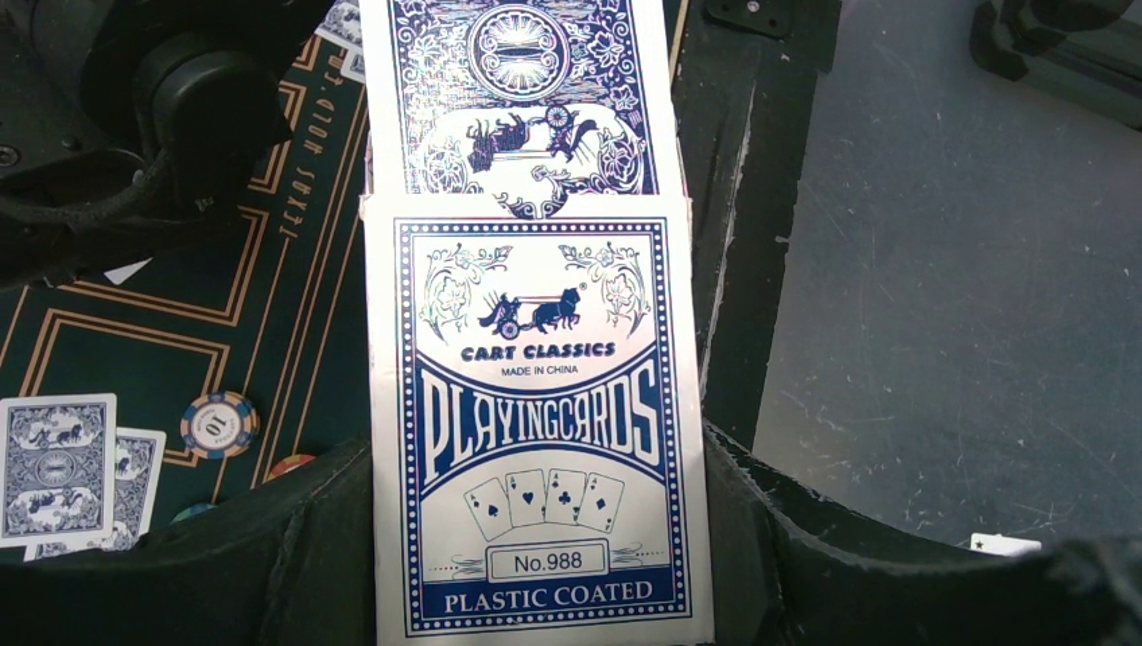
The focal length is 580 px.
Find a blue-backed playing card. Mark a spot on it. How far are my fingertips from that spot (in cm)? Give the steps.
Where the fingertips would meet: pixel (548, 423), depth ≈ 14.8 cm
Blue-backed playing card: pixel (57, 429), depth ≈ 35.1 cm
Ahead = object depth - fingertip depth = 35.1 - 14.8 = 20.3 cm
Right of the fingertips ≈ -31.3 cm
Down from the fingertips ≈ 3.8 cm
Total distance = sqrt(ahead^2 + right^2 + down^2) = sqrt(20.3^2 + (-31.3)^2 + 3.8^2) = 37.5 cm
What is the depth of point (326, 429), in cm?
37.7
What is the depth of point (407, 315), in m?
0.110
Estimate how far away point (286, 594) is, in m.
0.072
